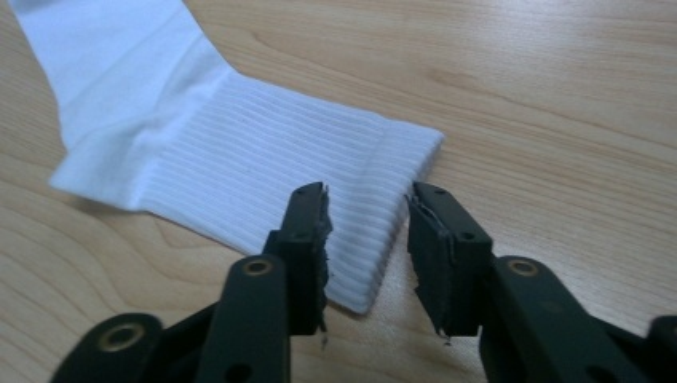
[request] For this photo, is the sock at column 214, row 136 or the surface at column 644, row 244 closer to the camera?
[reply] It looks like the surface at column 644, row 244 is nearer.
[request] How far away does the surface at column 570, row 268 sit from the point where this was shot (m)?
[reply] 0.115 m from the camera.
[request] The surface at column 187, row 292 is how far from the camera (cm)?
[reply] 12.7 cm from the camera.
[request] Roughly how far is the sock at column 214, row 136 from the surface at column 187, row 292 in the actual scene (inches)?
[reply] I'd say 2.7 in.
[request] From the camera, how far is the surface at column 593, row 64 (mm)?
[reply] Its depth is about 145 mm.
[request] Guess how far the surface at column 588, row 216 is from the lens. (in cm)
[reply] Its depth is about 12.1 cm.
